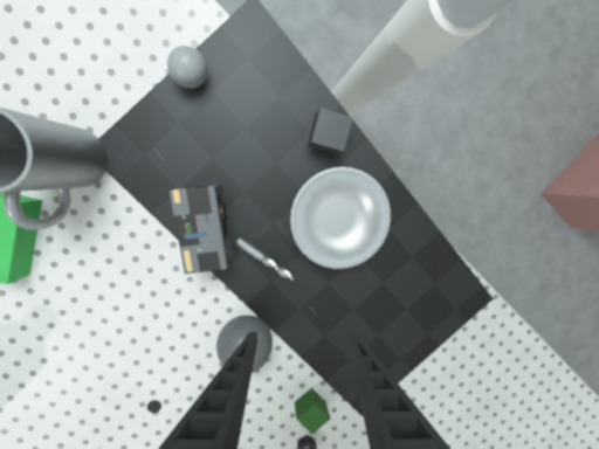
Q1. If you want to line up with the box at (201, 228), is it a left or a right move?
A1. left

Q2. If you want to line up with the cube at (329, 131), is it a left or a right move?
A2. right

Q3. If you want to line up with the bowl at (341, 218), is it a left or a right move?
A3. right

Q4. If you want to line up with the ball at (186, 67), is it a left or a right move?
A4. left

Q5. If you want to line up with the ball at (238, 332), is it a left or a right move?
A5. left

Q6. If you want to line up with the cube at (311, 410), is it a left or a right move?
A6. right

